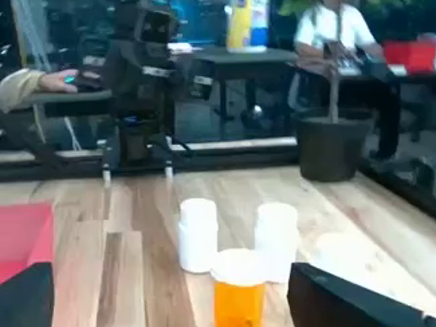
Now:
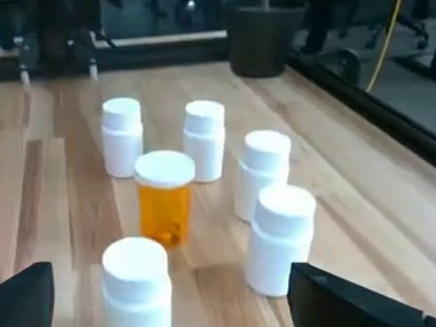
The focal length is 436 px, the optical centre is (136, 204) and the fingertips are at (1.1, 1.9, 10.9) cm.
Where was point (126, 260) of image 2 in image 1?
out of view
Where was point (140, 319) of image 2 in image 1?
out of view
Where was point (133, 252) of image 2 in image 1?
out of view
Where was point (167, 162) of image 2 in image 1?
[240, 261]
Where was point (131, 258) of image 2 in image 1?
out of view
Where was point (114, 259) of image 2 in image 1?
out of view
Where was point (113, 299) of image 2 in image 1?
out of view
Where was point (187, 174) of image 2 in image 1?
[260, 274]
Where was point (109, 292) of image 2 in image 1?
out of view
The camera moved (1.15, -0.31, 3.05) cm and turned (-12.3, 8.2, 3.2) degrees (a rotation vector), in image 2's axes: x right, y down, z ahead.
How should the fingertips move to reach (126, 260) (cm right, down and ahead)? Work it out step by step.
In image 1: out of view, so can't triangulate
Depth ≈ 23.3 cm
Right of the camera = (x - centre x) · depth / focal length = (126 - 136) · 23.3 / 436 = -0.5 cm
Down from the camera = (y - centre y) · depth / focal length = (260 - 204) · 23.3 / 436 = 3.0 cm
Offset = (right, down, depth) - fingertips = (-0.5, 3.0, 23.3) - (1.1, 1.9, 10.9) = (-1.6, 1.1, 12.4) cm
If I closed now, would that point be between the fingertips? no
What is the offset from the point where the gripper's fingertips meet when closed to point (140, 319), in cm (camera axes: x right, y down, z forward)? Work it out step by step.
In image 1: out of view, so can't triangulate
Depth ≈ 23.6 cm
Right of the camera = (x - centre x) · depth / focal length = (140 - 136) · 23.6 / 436 = 0.2 cm
Down from the camera = (y - centre y) · depth / focal length = (319 - 204) · 23.6 / 436 = 6.2 cm
Offset = (right, down, depth) - fingertips = (0.2, 6.2, 23.6) - (1.1, 1.9, 10.9) = (-0.9, 4.3, 12.7) cm
If I closed now, would that point be between the fingertips? no
